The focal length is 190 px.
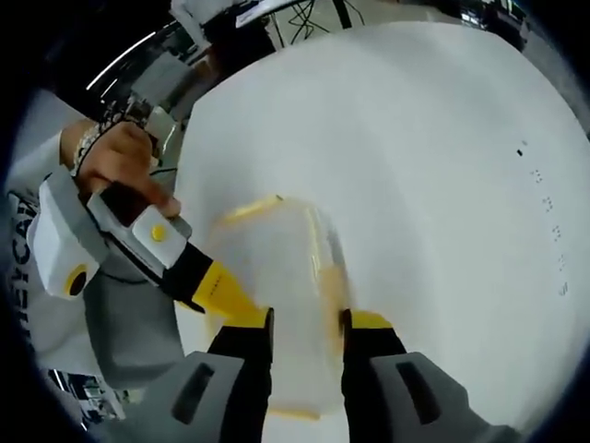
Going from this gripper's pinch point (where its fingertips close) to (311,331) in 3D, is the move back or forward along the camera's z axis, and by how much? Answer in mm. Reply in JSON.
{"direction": "forward", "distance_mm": 55}

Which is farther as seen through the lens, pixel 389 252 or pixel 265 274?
pixel 265 274

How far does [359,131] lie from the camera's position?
222 millimetres

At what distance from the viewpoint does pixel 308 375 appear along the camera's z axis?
0.552 feet

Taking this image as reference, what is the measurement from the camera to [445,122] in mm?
180

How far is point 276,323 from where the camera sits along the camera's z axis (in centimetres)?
19.8

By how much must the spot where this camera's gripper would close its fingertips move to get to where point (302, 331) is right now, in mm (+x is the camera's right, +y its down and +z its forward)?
(-11, 59, 58)

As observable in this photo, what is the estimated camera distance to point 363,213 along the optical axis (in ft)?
0.640

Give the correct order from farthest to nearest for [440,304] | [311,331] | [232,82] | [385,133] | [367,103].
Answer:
1. [232,82]
2. [367,103]
3. [385,133]
4. [311,331]
5. [440,304]

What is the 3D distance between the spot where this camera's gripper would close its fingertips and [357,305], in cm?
6.7

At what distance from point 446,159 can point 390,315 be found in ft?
0.601

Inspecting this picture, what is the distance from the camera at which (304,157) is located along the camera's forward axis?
24.0 centimetres

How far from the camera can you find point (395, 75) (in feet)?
0.739

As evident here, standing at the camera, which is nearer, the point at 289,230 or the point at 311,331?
the point at 311,331

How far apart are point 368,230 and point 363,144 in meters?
0.106

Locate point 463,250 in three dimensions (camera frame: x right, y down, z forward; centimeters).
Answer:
(16.2, 2.7, 14.6)

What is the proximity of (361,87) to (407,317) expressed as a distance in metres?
0.317

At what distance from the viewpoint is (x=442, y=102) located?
186 millimetres

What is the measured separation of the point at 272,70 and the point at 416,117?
0.339 metres

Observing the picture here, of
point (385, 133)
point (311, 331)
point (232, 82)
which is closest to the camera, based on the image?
point (311, 331)

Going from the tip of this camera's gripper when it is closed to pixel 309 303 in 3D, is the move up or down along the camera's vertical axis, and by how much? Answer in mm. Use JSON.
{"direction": "down", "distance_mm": 27}

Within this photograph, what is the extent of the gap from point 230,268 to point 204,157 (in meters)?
0.230

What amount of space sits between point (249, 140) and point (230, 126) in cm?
8.0

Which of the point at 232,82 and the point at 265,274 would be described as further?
the point at 232,82

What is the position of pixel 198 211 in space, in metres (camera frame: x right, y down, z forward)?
(-0.172, -0.020, 0.291)

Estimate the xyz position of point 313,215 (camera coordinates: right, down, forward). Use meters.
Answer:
(0.013, -0.009, 0.215)

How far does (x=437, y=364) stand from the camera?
0.123 metres
